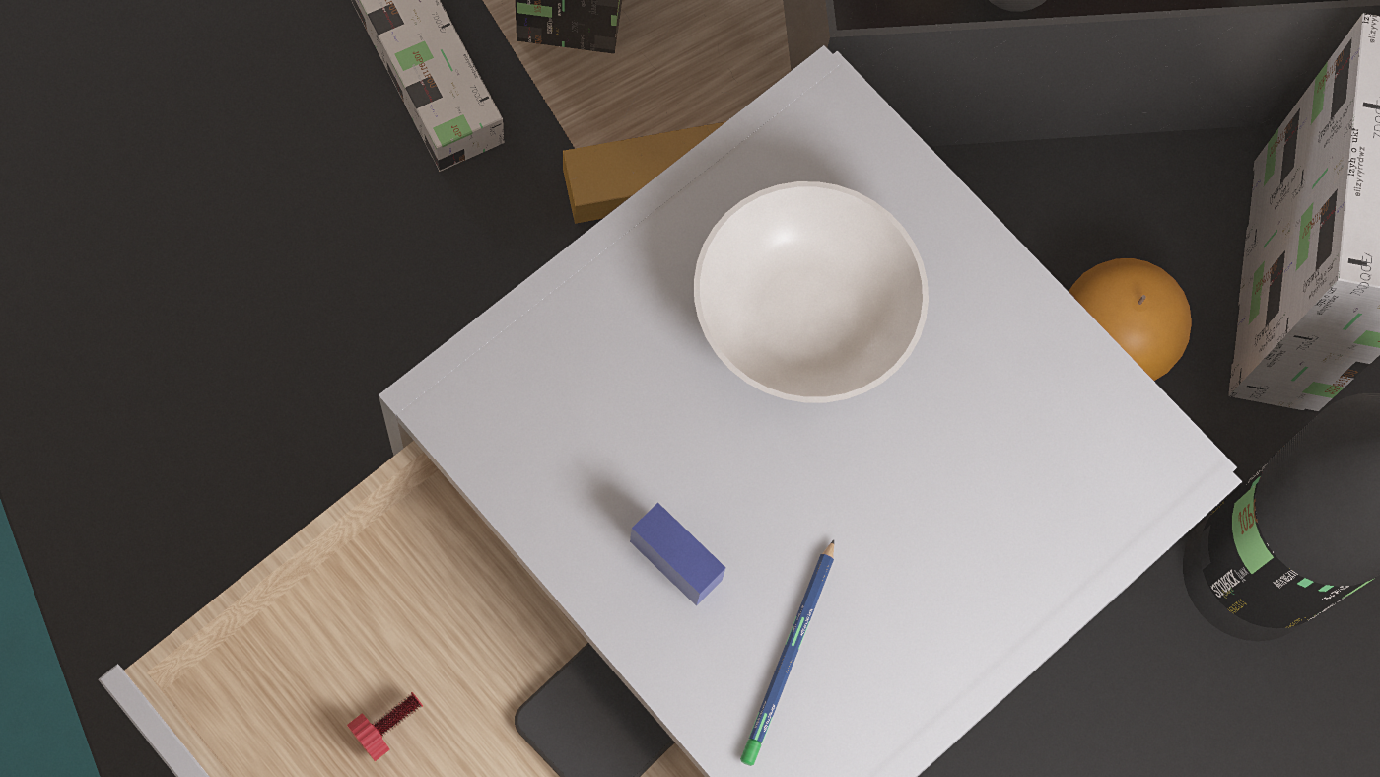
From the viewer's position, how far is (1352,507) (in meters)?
1.166

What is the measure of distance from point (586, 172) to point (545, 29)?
10.7 centimetres

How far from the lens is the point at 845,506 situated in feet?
3.761

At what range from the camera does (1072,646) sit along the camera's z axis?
4.571ft

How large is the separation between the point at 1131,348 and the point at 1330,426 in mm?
215

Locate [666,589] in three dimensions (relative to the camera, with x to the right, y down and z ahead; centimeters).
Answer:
(-1.2, 10.0, 112.8)

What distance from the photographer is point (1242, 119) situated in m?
1.497

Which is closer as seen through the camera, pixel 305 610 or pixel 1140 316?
pixel 305 610

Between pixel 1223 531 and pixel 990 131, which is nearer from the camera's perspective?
pixel 1223 531

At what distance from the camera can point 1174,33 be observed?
1359 millimetres

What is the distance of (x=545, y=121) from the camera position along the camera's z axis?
1.481 metres

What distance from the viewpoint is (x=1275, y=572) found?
4.176ft

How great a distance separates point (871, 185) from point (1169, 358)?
29.3 centimetres

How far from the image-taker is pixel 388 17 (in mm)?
1454

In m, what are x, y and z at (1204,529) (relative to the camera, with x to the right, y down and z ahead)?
(0.314, 0.086, 1.378)

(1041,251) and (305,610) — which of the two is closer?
(305,610)

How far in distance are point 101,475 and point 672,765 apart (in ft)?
1.435

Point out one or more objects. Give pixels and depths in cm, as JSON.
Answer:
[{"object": "block", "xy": [677, 553], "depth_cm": 110.5}, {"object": "pencil", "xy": [788, 657], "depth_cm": 111.4}]
